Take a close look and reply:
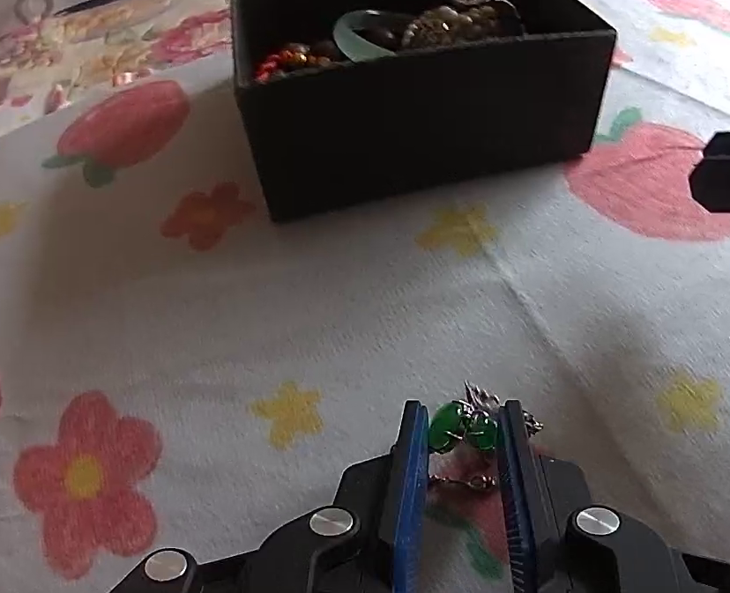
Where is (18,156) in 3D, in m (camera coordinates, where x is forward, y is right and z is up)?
(0.246, -0.194, 0.073)

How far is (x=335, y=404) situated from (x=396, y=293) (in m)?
0.041

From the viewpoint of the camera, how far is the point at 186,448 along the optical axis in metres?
0.142

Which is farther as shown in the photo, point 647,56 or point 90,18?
point 90,18

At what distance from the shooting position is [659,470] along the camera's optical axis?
0.402ft

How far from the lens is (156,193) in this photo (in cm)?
21.0

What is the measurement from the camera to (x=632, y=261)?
16.5 cm

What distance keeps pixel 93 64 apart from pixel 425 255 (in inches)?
40.90

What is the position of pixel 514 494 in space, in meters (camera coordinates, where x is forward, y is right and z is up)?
(0.086, 0.025, -0.034)

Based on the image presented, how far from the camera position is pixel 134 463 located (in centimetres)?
14.1

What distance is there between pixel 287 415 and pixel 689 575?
10.8cm

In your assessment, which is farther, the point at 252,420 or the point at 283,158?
the point at 283,158

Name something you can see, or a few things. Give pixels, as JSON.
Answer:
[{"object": "green-beaded silver chain pendant", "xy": [465, 431]}]

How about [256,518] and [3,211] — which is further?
[3,211]

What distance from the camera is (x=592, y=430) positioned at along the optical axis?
13.3cm

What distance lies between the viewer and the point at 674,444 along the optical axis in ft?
0.413

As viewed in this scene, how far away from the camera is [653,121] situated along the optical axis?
0.212 meters

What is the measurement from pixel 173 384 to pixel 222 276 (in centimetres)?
4.1
